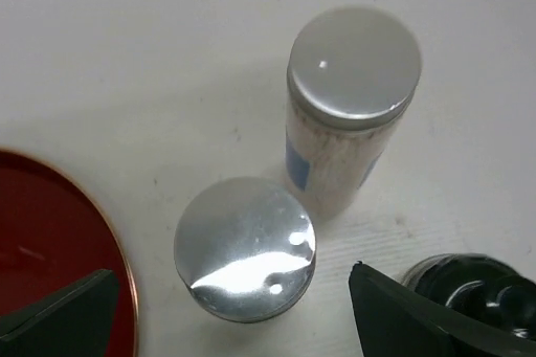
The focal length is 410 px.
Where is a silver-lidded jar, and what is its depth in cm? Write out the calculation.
Position in the image: (245, 238)
Edge pixels: (244, 177), (244, 321)
Apparent size = 321 - 177 = 144 px
Real size: about 5.9 cm
Distance = focal length * real size / apparent size = 410 * 5.9 / 144 = 16.8 cm
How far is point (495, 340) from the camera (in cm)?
7.8
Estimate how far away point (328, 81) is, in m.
0.185
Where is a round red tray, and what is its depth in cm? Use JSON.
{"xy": [28, 235], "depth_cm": 33.0}
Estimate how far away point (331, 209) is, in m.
0.304
